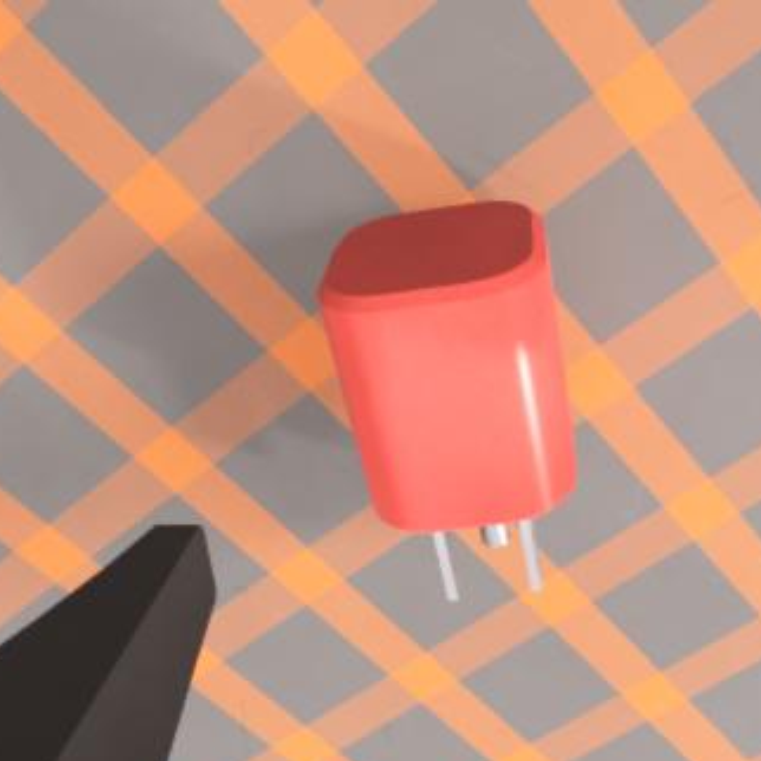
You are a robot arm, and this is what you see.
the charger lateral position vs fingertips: Left 1.5 centimeters.
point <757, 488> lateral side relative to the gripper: Right.
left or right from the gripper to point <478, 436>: Left.
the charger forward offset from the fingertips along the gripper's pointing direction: 2.2 centimeters.
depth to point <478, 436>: 13.3 centimeters.
